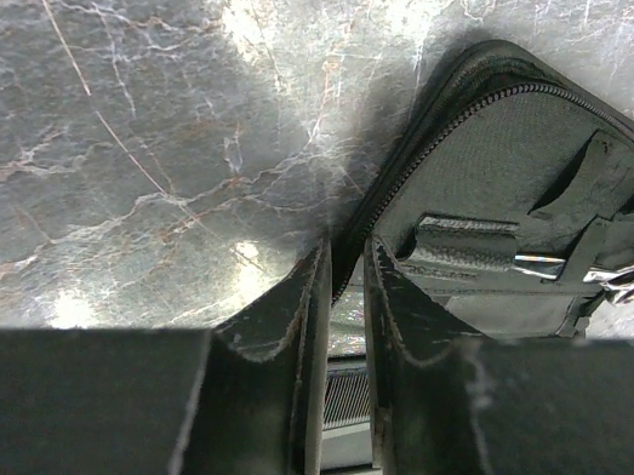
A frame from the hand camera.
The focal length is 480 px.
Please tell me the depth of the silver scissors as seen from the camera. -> ~216 mm.
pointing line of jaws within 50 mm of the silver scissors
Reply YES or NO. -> NO.
